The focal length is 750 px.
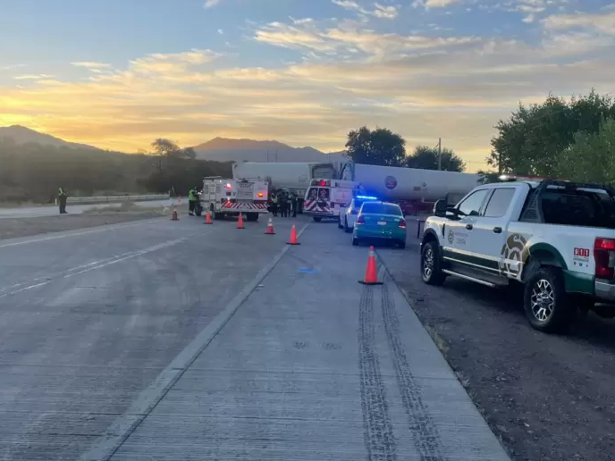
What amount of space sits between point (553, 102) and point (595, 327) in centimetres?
3589

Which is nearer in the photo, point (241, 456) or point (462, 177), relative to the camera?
point (241, 456)

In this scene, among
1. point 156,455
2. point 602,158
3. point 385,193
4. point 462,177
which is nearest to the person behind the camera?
point 156,455

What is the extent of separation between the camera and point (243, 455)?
509 cm

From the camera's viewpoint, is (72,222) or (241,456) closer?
(241,456)

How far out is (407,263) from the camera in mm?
19839

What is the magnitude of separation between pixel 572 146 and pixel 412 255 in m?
17.5

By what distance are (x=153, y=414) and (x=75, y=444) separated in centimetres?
80

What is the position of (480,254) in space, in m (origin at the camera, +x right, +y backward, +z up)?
(2.89, -12.35, -0.40)

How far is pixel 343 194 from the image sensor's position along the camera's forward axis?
42.2m

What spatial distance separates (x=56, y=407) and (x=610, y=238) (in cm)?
649

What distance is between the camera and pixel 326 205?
42807mm

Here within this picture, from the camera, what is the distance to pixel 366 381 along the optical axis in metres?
7.14

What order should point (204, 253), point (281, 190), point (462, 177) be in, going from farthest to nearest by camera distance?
point (462, 177) → point (281, 190) → point (204, 253)

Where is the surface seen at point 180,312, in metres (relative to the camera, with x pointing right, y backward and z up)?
(-1.83, -10.80, -1.18)

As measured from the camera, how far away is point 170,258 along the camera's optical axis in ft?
60.8

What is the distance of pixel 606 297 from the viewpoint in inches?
349

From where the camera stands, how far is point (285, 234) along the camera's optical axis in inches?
1173

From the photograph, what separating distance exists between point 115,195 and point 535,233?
70.9 metres

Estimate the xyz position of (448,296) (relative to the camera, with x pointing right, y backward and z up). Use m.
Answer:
(2.58, -13.55, -1.20)

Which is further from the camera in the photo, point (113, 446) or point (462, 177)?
point (462, 177)

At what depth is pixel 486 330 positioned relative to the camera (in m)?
10.2

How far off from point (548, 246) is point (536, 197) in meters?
1.40
